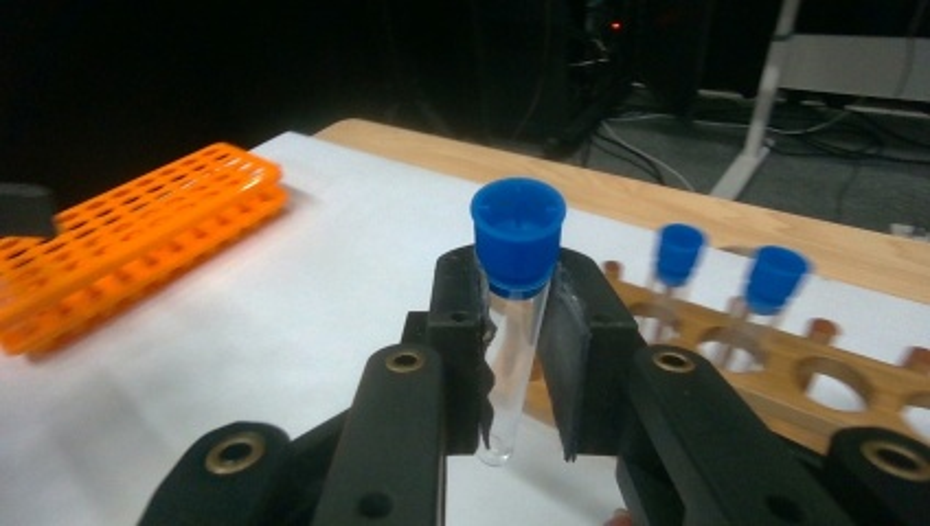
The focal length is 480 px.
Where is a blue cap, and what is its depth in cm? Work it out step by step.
Location: (518, 204)
Edge pixels: (518, 178), (518, 294)
Span in the image = 294 - 178 = 116 px
Physical span ≈ 1.8 cm
Distance = focal length * physical span / span in the image = 480 * 1.8 / 116 = 7.4 cm
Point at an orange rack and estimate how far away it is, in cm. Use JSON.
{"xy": [150, 226], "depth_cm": 38.6}
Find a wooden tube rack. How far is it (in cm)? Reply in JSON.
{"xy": [795, 356], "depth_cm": 16.9}
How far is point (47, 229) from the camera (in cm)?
23.0
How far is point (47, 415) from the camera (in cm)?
30.6
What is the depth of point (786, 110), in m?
1.769
